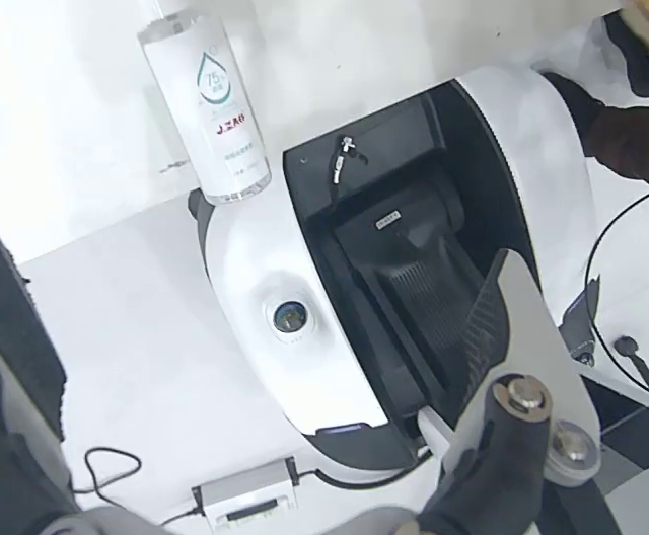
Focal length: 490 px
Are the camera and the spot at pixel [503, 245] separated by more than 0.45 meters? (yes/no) Yes
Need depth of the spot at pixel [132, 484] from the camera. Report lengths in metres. 1.198 meters
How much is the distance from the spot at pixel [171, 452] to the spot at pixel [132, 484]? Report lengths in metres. 0.139 meters
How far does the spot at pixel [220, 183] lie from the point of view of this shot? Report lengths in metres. 0.243 meters
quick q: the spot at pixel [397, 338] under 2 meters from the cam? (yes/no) Yes
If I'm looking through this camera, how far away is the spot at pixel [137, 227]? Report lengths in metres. 0.910 meters
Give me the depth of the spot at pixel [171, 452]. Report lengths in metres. 1.192 meters
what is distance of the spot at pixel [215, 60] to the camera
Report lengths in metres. 0.214 meters
